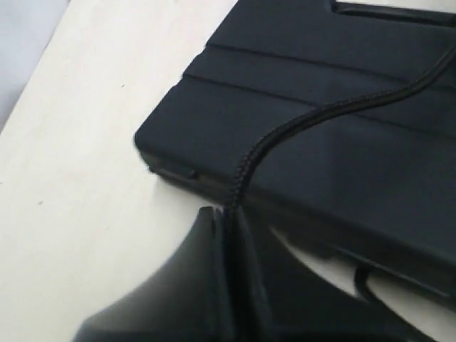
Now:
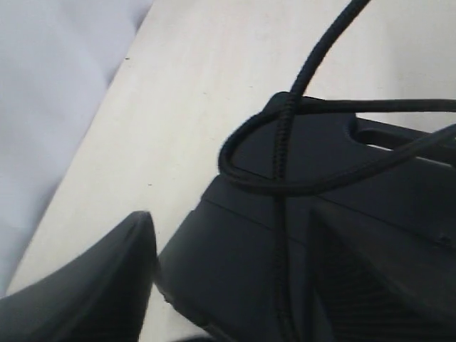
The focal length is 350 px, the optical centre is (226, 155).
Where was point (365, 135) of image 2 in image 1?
[345, 15]
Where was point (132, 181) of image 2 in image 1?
[105, 83]
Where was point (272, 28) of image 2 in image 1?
out of view
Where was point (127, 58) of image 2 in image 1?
out of view
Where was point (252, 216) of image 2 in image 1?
[236, 83]
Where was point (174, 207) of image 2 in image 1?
[151, 103]
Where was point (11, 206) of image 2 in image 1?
out of view
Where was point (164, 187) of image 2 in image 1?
[139, 86]
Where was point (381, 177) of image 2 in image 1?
[363, 40]
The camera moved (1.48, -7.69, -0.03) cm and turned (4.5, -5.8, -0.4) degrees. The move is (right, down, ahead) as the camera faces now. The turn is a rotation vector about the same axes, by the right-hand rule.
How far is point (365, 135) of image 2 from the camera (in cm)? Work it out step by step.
Match in image 1: (345, 15)
Lens distortion: small
With the camera's turn undone = (345, 15) rotated by (-4.5, 5.8, 0.4) degrees = (383, 42)
Shift in y = 42 - 135 = -93 px
Pixels from centre = 42 - 155 = -113 px
Depth = (focal length × move down - pixels from centre × move ahead) / shift = (350 × (-7.69) - (-113) × (-0.03)) / (-93) = (-2691.5 - 3.39) / (-93) = -2694.89 / (-93) = 29.0 cm
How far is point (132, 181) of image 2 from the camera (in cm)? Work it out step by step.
Match in image 1: (105, 83)
Lens distortion: small
With the camera's turn undone = (105, 83) rotated by (-4.5, 5.8, 0.4) degrees = (145, 112)
Shift in y = 112 - 181 = -69 px
Pixels from centre = 112 - 155 = -43 px
Depth = (focal length × move down - pixels from centre × move ahead) / shift = (350 × (-7.69) - (-43) × (-0.03)) / (-69) = (-2691.5 - 1.29) / (-69) = -2692.79 / (-69) = 39.0 cm
